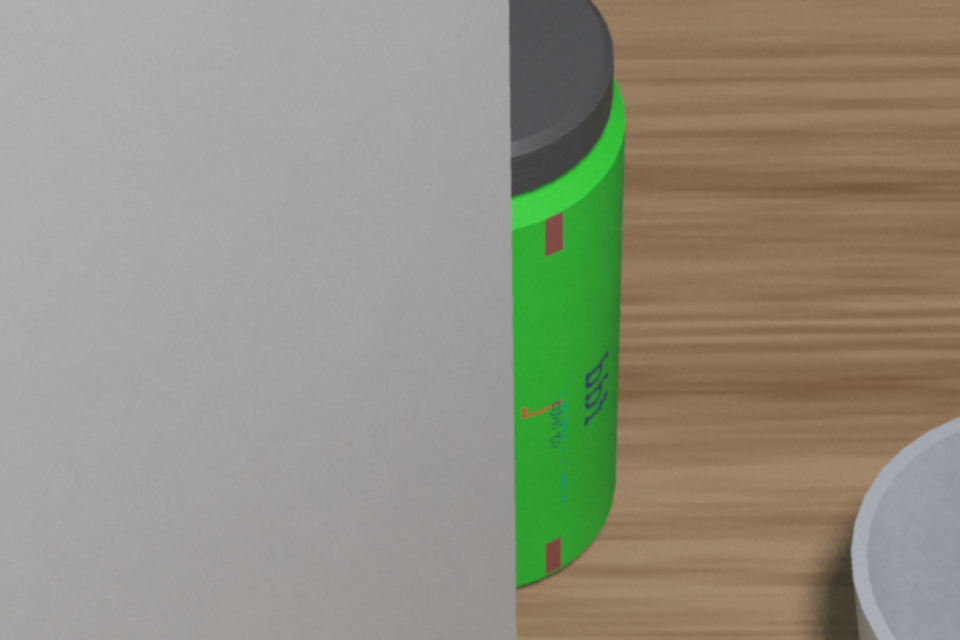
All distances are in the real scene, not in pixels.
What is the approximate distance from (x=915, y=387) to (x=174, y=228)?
1.028 ft

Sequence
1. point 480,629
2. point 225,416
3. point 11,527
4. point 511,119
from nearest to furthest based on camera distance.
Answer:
point 11,527, point 225,416, point 511,119, point 480,629

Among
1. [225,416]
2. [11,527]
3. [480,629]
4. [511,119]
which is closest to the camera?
[11,527]

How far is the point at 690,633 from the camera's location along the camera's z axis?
732 millimetres

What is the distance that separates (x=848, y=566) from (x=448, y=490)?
0.470 ft

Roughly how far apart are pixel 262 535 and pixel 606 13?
1.031 feet

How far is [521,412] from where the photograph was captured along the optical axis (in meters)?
0.69

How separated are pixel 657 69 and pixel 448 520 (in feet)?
0.78

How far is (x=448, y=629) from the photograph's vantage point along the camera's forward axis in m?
0.67

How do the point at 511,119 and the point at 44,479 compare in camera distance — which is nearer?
the point at 44,479

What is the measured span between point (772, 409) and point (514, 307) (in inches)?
5.19

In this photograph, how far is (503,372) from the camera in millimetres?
629

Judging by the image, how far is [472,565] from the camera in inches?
26.09

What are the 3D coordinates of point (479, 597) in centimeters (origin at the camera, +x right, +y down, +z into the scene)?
(0.0, 5.8, 67.4)

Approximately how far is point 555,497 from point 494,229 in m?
0.13

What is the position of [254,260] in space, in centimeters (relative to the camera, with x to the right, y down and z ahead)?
(-3.7, -1.0, 53.0)

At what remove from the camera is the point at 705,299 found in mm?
797

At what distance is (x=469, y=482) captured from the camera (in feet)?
2.10

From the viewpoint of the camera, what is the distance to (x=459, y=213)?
0.58 m

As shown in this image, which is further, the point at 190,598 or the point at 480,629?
the point at 480,629

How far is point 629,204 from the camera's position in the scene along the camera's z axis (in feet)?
2.68

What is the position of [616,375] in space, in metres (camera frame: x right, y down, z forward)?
(0.030, 0.012, 0.715)

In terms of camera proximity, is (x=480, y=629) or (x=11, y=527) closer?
(x=11, y=527)
